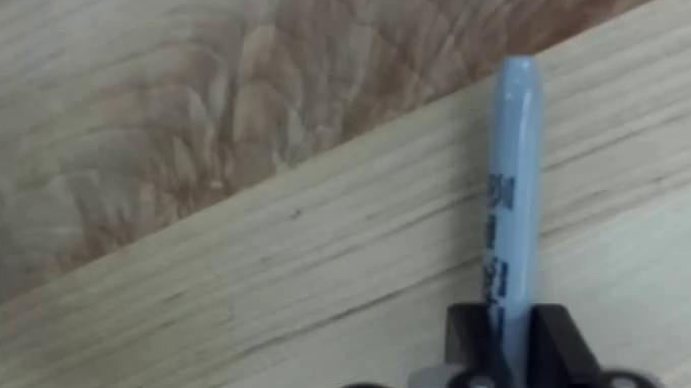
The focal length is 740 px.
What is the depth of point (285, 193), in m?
0.18
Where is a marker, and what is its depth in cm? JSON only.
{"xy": [519, 93], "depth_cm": 16.0}
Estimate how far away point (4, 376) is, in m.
0.19
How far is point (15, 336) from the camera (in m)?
0.18
